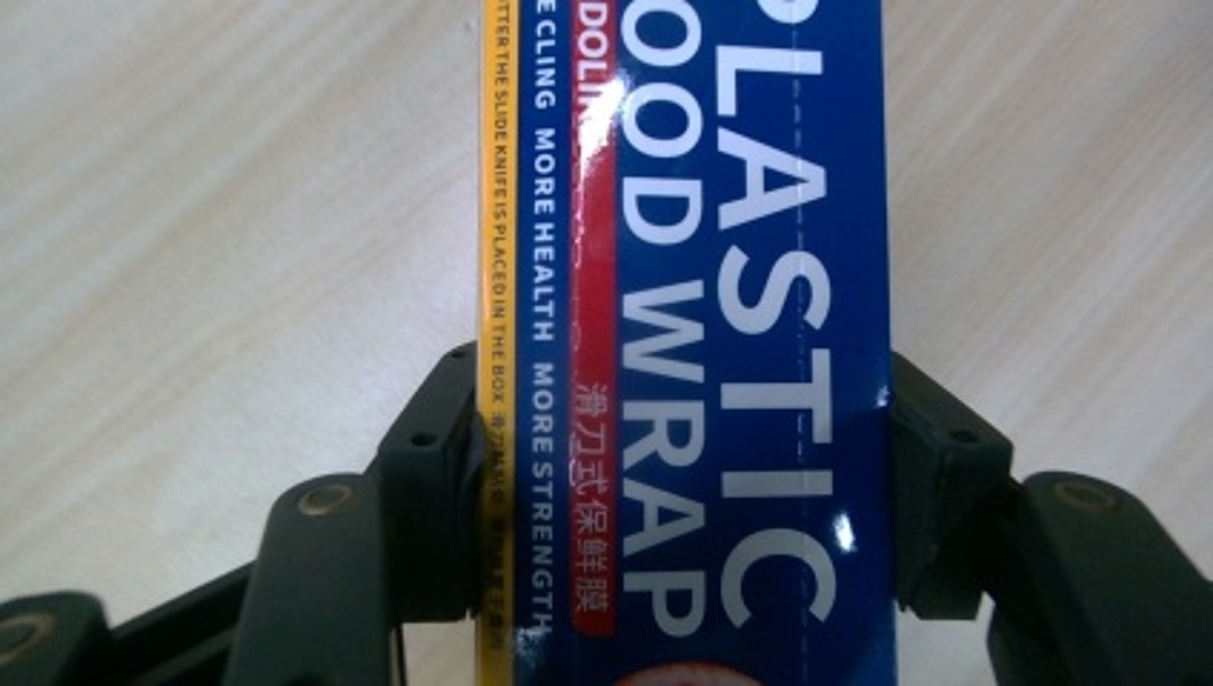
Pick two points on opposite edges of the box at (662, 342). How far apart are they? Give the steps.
Physical size ≈ 4.3 cm
Opposite edges: (482, 342), (888, 342)
Apparent size = 888 − 482 = 406 px
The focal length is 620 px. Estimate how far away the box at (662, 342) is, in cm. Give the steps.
Distance = focal length × physical size ÷ apparent size = 620 × 4.3 ÷ 406 = 6.6 cm
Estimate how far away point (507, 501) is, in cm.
6.7
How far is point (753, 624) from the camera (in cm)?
6.5
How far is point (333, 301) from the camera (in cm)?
12.3
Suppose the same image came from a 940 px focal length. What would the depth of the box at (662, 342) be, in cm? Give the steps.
Distance = focal length × physical size ÷ apparent size = 940 × 4.3 ÷ 406 = 10.0 cm
